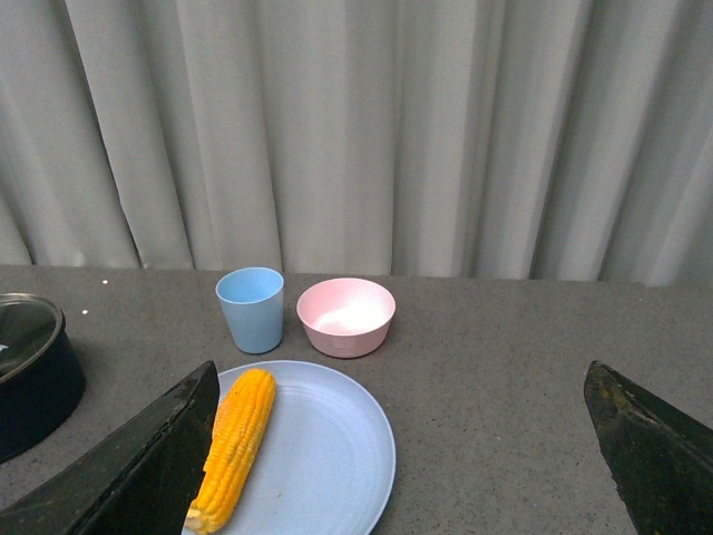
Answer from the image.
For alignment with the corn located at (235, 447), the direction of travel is left.
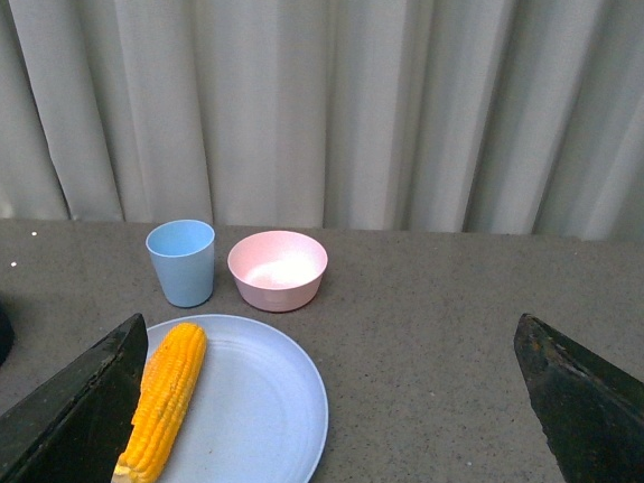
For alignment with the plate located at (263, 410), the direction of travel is left.
